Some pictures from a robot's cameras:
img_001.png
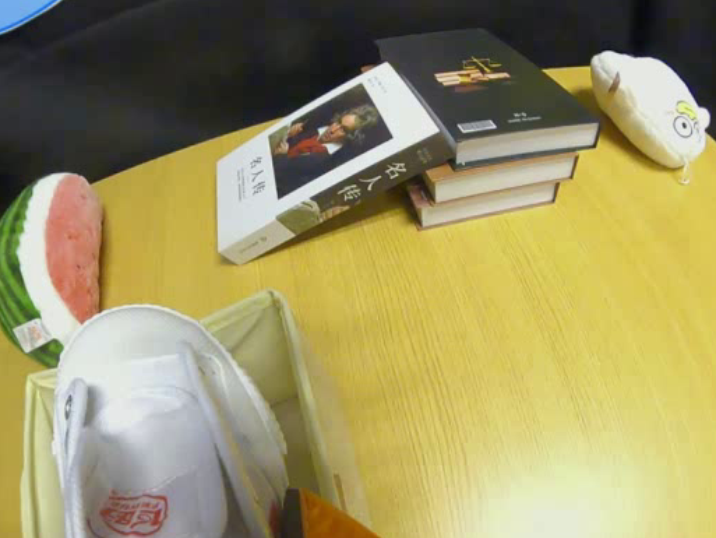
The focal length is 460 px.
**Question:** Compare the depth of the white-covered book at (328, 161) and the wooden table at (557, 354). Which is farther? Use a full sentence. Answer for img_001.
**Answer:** Ranking the white-covered book at (328, 161) and the wooden table at (557, 354) by depth, the farther comes out as the white-covered book.

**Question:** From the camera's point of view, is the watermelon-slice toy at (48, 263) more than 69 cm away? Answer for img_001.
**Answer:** nope

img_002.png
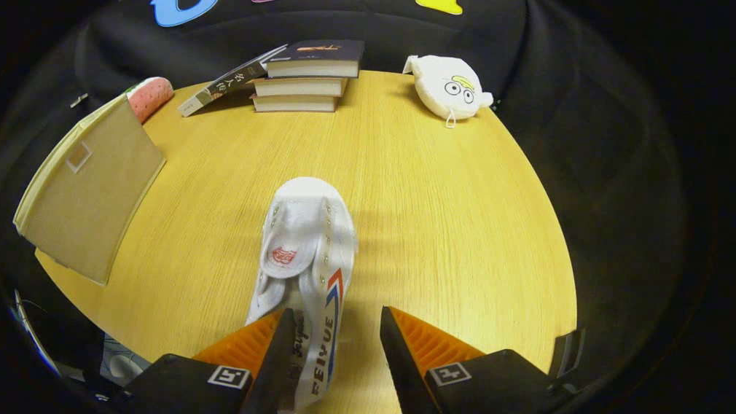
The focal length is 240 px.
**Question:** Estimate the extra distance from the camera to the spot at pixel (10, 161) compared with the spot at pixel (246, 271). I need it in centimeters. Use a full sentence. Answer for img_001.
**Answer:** The range offset of the spot at pixel (10, 161) beyond the spot at pixel (246, 271) is 7.9 cm.

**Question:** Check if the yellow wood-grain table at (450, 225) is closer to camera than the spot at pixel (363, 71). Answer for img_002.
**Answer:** yep

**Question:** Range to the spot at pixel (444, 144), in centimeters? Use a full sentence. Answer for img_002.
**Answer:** The distance between the camera and the spot at pixel (444, 144) comes out to 36.5 cm.

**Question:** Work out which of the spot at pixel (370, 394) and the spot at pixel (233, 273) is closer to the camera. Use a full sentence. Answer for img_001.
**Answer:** The spot at pixel (370, 394) and the spot at pixel (233, 273) differ in depth, and the closer of them is the spot at pixel (370, 394).

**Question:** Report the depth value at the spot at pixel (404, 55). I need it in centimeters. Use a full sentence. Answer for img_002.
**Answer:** From where the picture was taken, the spot at pixel (404, 55) is about 64.1 cm away.

